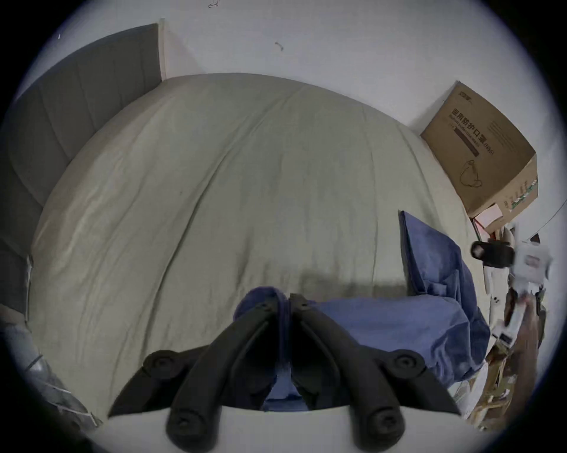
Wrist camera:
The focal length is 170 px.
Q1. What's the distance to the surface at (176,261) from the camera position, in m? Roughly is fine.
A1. 0.17 m

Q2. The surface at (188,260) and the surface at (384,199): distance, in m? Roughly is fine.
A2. 0.34 m

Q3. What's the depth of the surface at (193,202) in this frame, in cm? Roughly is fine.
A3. 20 cm

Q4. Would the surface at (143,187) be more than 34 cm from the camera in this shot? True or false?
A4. false

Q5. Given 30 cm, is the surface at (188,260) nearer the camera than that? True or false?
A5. true

